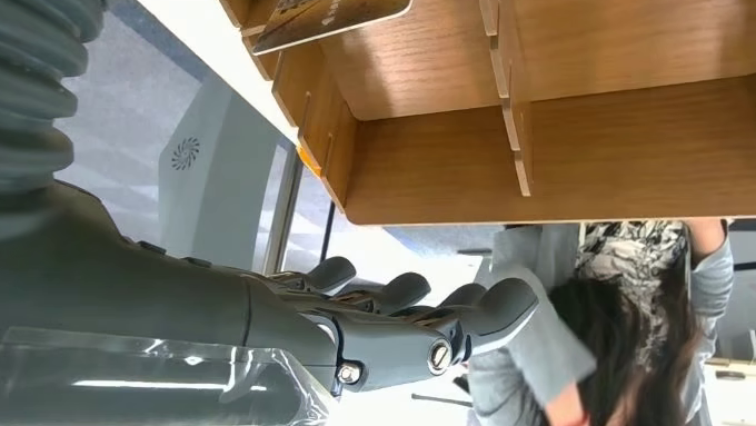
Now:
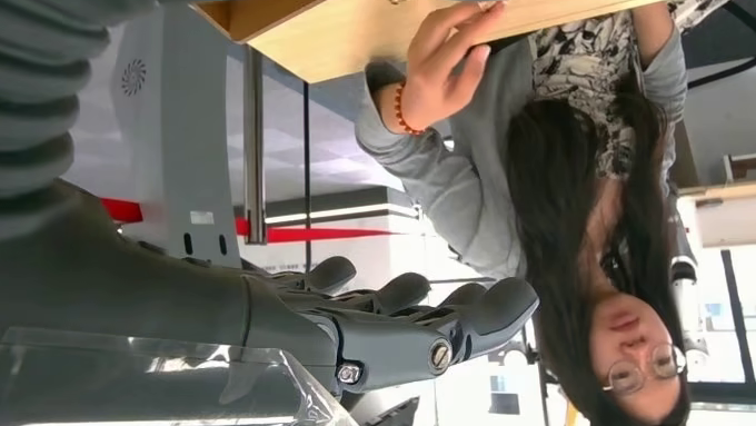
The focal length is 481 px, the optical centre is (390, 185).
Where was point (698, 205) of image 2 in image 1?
[718, 375]
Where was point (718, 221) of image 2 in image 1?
[737, 395]
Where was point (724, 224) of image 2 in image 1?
[742, 399]
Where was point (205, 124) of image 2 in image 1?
[242, 209]
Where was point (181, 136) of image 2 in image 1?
[217, 218]
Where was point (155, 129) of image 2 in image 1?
[194, 207]
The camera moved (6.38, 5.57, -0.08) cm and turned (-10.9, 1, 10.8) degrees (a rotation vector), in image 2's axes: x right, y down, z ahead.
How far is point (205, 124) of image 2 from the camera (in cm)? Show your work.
In image 1: (242, 209)
Lens distortion: small
With the camera's turn undone = (242, 209) rotated by (10.9, -1, -10.8) degrees = (231, 146)
Shift in x = 231 - 205 = 26 px
Pixels from centre = 231 - 390 = -159 px
Depth = (focal length * move right - pixels from centre * move ahead) / shift = (481 * 6.38 - (-159) * (-0.08)) / 26 = (3068.78 - 12.72) / 26 = 3056.06 / 26 = 117.5 cm
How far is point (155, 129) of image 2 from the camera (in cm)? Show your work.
In image 1: (194, 207)
Lens distortion: small
With the camera's turn undone = (194, 207) rotated by (10.9, -1, -10.8) degrees = (183, 153)
Shift in x = 183 - 155 = 28 px
Pixels from centre = 183 - 390 = -207 px
Depth = (focal length * move right - pixels from centre * move ahead) / shift = (481 * 6.38 - (-207) * (-0.08)) / 28 = (3068.78 - 16.56) / 28 = 3052.22 / 28 = 109.0 cm
